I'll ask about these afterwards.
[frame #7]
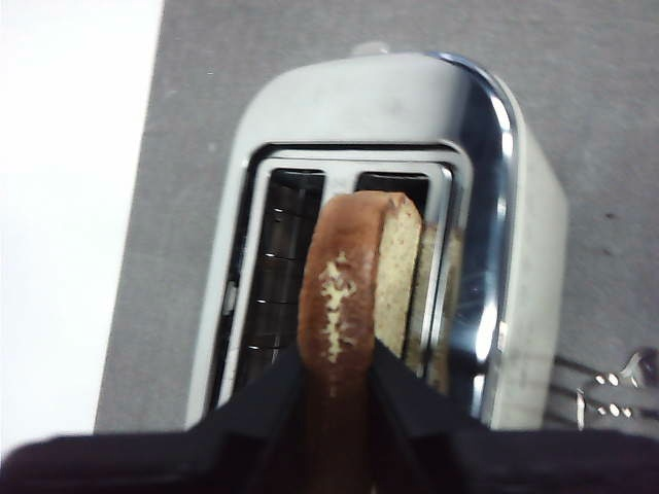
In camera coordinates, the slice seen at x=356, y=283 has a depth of 10 cm.
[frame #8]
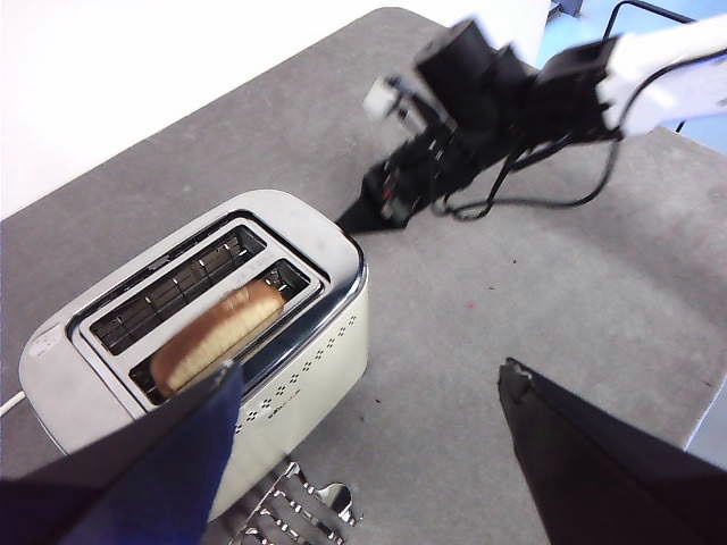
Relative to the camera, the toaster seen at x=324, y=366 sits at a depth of 43 cm.
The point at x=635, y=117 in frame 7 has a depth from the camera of 32 cm.
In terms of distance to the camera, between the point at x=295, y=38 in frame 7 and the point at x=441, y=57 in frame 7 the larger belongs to the point at x=295, y=38 in frame 7.
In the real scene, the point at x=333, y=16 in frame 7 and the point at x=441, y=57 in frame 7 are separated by 31 cm, point to point.
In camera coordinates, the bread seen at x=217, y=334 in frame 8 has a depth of 34 cm.
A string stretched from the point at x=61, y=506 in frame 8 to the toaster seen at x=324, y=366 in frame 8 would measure 36 cm.
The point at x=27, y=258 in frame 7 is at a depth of 51 cm.
